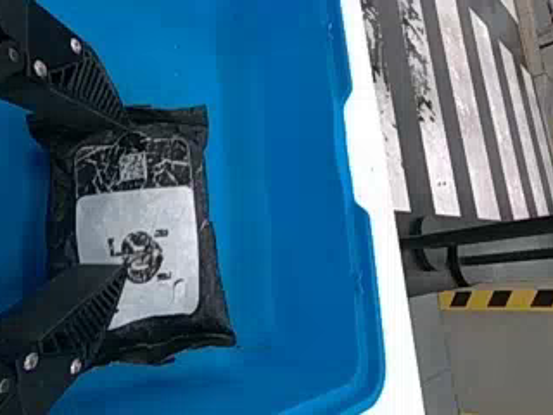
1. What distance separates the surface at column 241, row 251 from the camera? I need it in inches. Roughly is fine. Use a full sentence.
The range from the camera to the surface at column 241, row 251 is 11 in.
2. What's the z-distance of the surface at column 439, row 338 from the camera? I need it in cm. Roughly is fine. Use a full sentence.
The depth of the surface at column 439, row 338 is 206 cm.
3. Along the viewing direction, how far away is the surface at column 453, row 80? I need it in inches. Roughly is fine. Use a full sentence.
The depth of the surface at column 453, row 80 is 122 in.
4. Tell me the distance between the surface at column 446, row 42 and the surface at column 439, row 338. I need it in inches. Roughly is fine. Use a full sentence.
A straight line from the surface at column 446, row 42 to the surface at column 439, row 338 would be 95 in long.
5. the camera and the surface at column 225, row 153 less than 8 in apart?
Nope.
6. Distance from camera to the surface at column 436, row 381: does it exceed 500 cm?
Nope.
